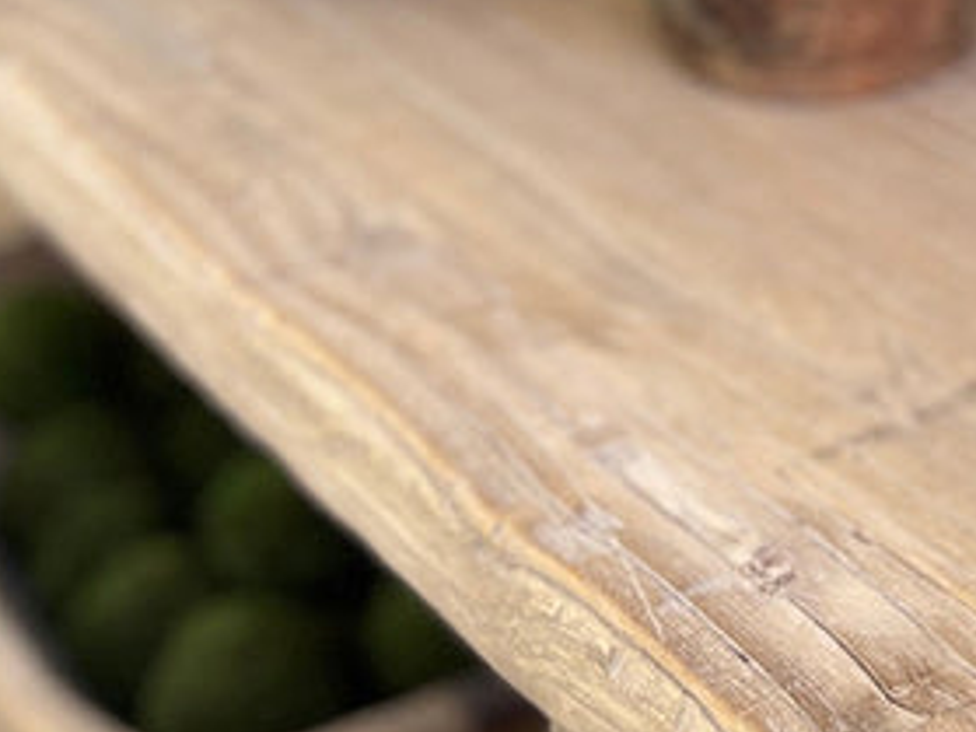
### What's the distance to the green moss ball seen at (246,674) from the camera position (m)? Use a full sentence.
The green moss ball seen at (246,674) lies at roughly 1.28 metres from the camera.

